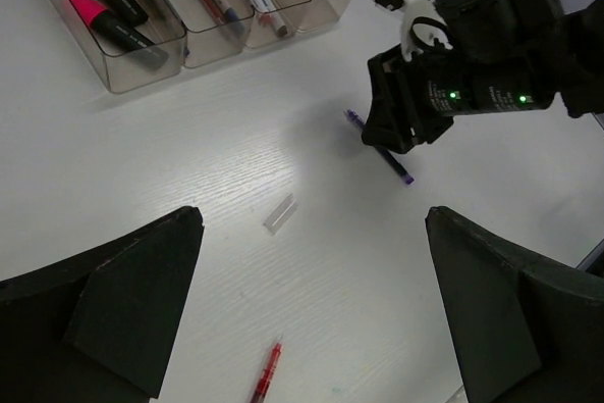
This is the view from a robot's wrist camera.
claw tip to the slim purple-blue pen seen at (349, 113) distance = 35 centimetres
fingertips to the thin red pen seen at (263, 384) = 25 centimetres
